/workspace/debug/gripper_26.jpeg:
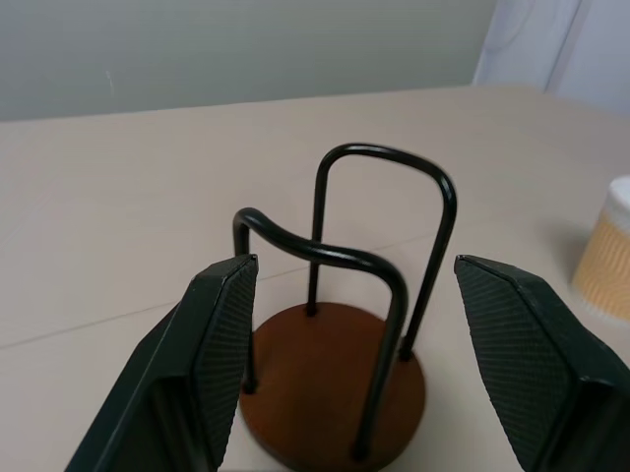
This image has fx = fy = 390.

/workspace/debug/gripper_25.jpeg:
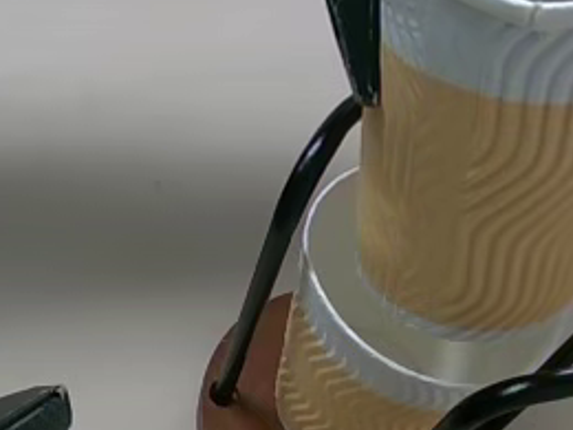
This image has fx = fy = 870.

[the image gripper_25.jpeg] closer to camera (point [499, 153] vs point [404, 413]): Point [499, 153].
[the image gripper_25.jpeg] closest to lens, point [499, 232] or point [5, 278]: Point [499, 232].
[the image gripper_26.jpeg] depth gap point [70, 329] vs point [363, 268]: 0.14 m.
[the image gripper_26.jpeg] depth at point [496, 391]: 0.08 m.
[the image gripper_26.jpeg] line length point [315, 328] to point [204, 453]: 0.17 m.
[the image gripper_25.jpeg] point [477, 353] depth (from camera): 0.21 m.
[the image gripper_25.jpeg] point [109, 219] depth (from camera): 0.33 m.
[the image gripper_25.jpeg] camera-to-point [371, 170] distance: 0.19 m.
